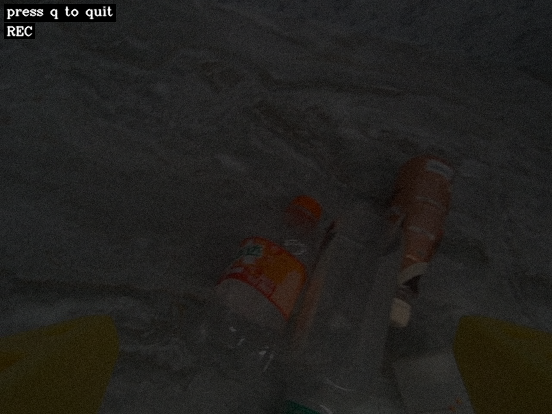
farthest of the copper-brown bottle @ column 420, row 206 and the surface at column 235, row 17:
surface at column 235, row 17
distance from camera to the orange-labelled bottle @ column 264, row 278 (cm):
23.5
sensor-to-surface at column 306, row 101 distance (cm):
40.7
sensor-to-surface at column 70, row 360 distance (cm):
7.4
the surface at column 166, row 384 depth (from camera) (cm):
23.6
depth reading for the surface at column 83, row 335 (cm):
7.9
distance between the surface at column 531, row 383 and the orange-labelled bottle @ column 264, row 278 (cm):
18.0
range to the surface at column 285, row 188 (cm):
34.0
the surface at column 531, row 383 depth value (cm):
6.6
